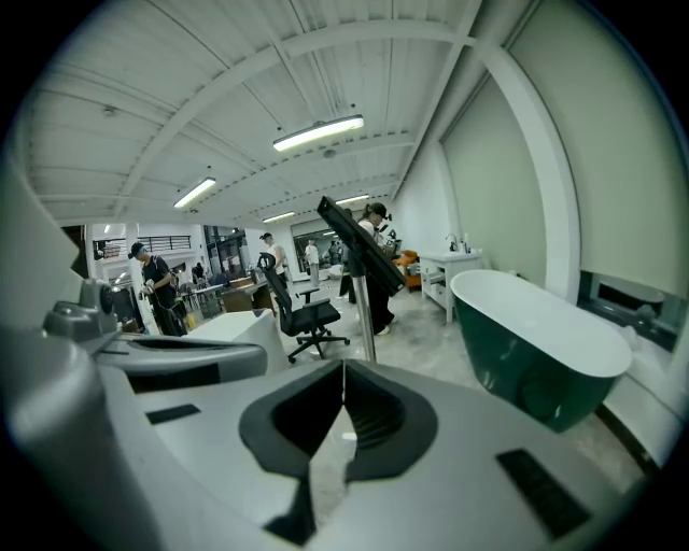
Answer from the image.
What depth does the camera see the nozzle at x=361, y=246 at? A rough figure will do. 0.3 m from the camera.
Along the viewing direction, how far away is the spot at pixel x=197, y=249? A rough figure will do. That's 4.4 m.
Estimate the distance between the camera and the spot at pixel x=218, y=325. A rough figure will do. It's about 1.3 m away.
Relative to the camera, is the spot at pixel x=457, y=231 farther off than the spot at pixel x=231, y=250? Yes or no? no
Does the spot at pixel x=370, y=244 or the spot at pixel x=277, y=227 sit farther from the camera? The spot at pixel x=277, y=227.
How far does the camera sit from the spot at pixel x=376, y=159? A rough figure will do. The spot at pixel x=376, y=159 sits about 3.1 m away.
